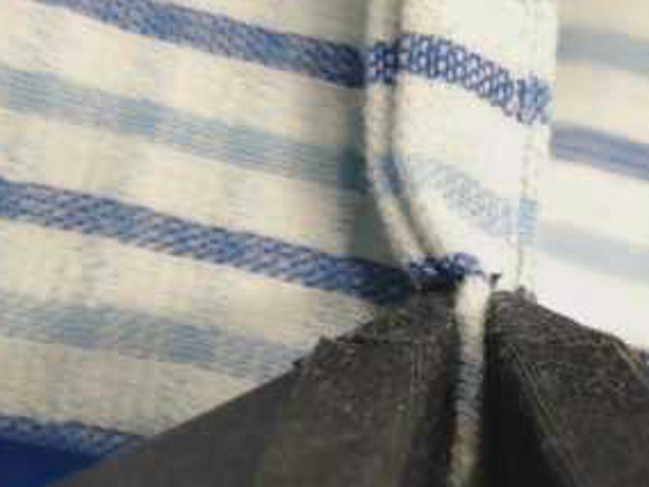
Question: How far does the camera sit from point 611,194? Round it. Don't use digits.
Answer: seven inches

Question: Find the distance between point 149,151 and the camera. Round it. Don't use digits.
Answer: seven inches

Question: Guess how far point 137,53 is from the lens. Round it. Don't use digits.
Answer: seven inches

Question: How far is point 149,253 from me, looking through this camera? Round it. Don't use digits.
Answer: seven inches

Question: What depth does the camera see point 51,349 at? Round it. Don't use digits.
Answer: seven inches

